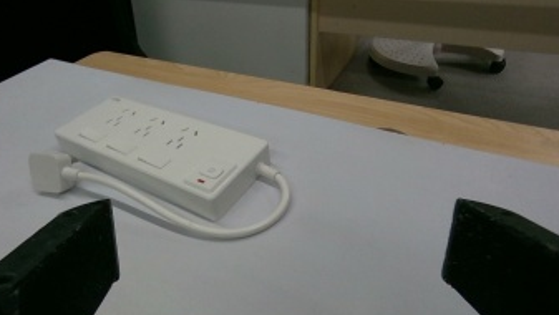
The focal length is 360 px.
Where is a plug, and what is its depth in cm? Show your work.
Location: (48, 161)
Edges: (49, 150), (55, 193)
Apparent size = √((55 − 49)² + (193 − 150)²) = 43 px
Actual size ≈ 3.9 cm
Depth = focal length × actual size ÷ apparent size = 360 × 3.9 ÷ 43 = 32.7 cm
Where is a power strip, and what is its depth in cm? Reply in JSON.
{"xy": [184, 159], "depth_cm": 31.3}
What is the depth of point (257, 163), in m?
0.314
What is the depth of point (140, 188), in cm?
32.8
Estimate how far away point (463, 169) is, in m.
0.307
